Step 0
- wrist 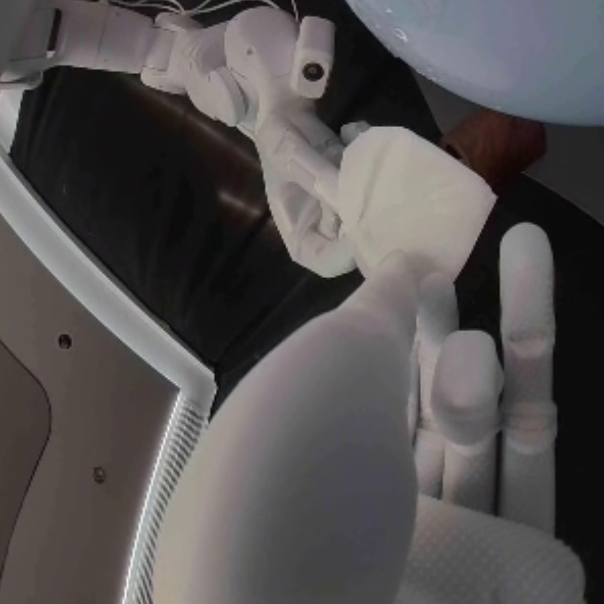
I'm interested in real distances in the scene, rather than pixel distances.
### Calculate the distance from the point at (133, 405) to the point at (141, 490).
About 35.0cm.

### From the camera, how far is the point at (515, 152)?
About 25.1cm.

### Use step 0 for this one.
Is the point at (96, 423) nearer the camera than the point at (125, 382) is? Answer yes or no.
Yes.

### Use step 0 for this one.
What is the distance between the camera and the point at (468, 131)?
About 27.4cm.

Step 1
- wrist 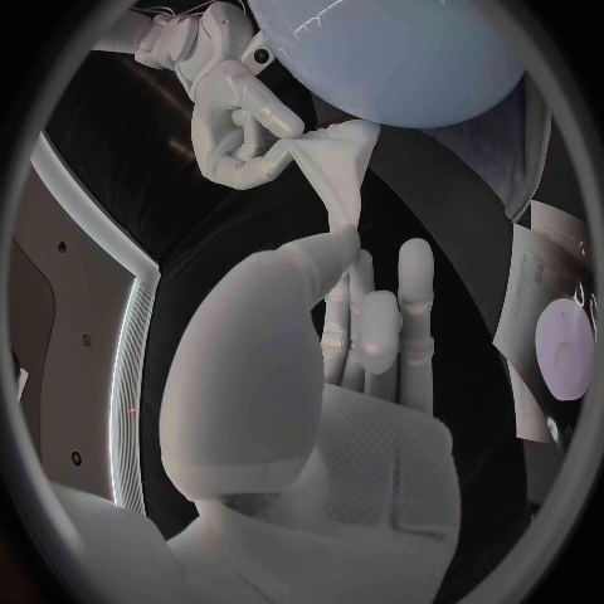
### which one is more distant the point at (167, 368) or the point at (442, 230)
The point at (167, 368).

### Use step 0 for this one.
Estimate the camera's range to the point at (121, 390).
About 124.4cm.

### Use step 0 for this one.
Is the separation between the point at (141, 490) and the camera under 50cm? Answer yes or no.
No.

